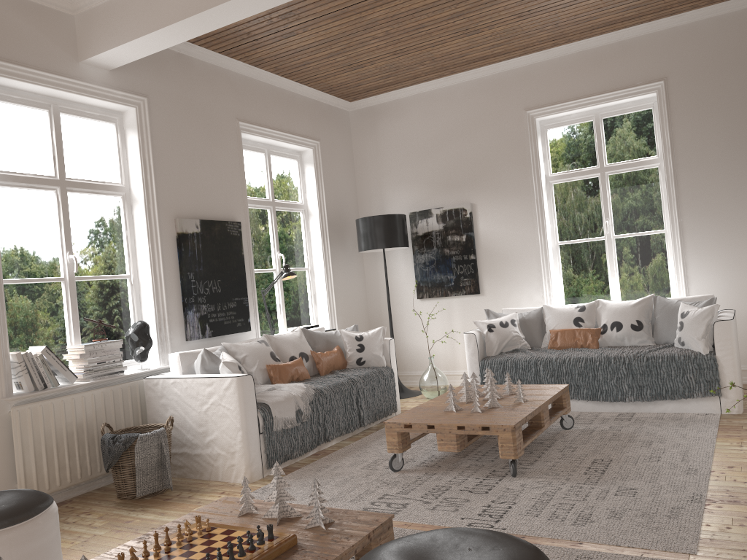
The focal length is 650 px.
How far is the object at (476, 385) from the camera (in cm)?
425.1
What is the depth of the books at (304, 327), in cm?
609.5
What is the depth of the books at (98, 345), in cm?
418.3
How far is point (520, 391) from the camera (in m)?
3.892
